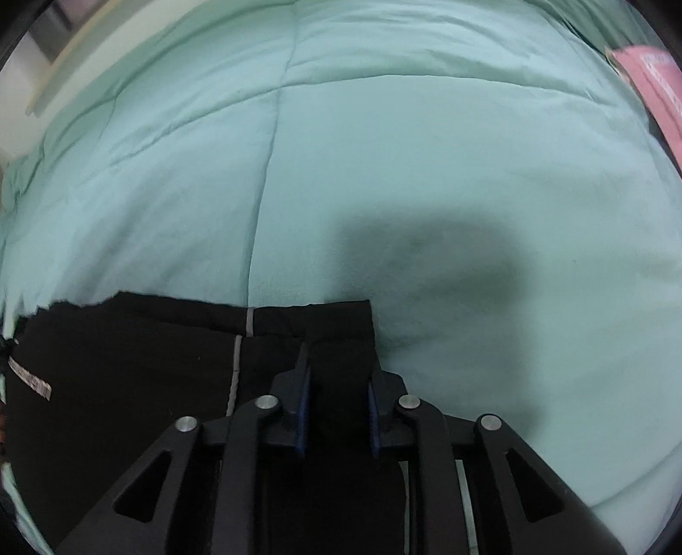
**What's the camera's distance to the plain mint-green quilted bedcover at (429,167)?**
0.149 meters

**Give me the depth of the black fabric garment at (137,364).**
0.133 meters

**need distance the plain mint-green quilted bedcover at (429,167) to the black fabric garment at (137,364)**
0.227 meters

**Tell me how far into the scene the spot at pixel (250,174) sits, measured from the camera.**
0.174 meters

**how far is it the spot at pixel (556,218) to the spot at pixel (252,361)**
0.197 meters

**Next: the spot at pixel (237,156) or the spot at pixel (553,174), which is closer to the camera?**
the spot at pixel (553,174)

